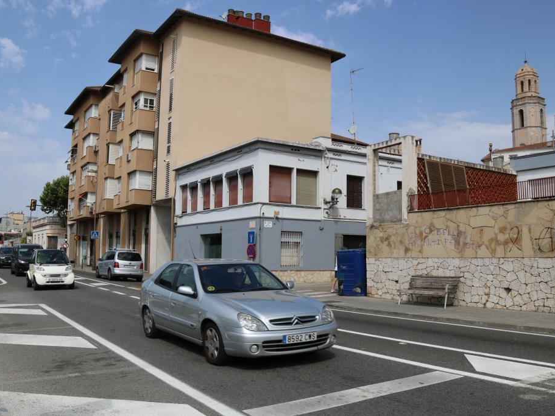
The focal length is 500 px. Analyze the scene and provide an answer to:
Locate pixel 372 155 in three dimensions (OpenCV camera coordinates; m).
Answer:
(3.75, -2.07, 19.80)

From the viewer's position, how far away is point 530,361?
734cm

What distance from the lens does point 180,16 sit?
34056 millimetres

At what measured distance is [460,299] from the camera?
15.7m

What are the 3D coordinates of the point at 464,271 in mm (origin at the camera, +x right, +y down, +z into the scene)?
(5869, 1988, 15680)

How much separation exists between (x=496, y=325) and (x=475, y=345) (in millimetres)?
3256

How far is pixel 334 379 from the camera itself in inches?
245

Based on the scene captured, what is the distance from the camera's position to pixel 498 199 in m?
15.1

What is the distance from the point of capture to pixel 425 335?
391 inches

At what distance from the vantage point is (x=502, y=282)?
14.6 metres

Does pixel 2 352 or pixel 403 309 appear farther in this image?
pixel 403 309

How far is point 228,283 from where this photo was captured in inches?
313

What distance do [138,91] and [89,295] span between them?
80.0ft

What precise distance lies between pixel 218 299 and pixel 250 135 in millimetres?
29332

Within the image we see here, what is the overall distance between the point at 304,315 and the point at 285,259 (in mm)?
19890

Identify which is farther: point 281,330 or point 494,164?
point 494,164

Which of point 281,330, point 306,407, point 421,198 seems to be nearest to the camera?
point 306,407

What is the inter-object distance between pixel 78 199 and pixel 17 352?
52318 millimetres

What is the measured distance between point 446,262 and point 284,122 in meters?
22.9

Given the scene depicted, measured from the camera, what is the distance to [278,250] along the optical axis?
1043 inches

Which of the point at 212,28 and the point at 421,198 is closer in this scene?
the point at 421,198

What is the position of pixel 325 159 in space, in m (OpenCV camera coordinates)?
(2.68, -2.71, 28.36)

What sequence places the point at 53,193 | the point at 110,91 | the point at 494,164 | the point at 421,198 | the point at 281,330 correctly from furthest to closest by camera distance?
the point at 53,193 → the point at 110,91 → the point at 494,164 → the point at 421,198 → the point at 281,330
